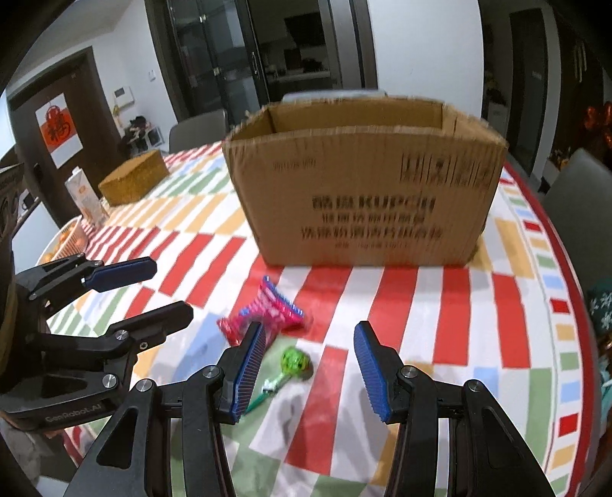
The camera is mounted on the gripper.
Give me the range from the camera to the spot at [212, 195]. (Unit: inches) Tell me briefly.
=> Estimated at 16.6 inches.
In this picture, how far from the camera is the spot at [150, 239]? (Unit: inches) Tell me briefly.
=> The depth is 14.4 inches.
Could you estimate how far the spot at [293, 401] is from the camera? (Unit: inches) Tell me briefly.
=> Somewhere near 6.7 inches.
